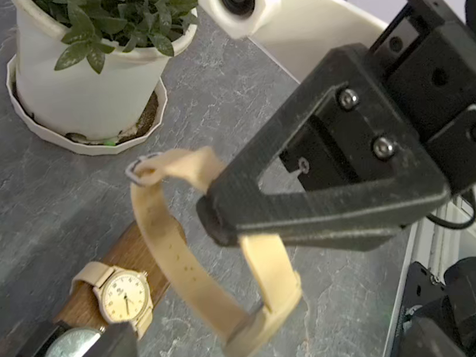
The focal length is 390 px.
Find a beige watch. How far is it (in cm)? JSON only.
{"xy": [123, 293], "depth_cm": 26.0}
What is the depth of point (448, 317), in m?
0.421
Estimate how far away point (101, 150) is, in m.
0.408
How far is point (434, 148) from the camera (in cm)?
12.2
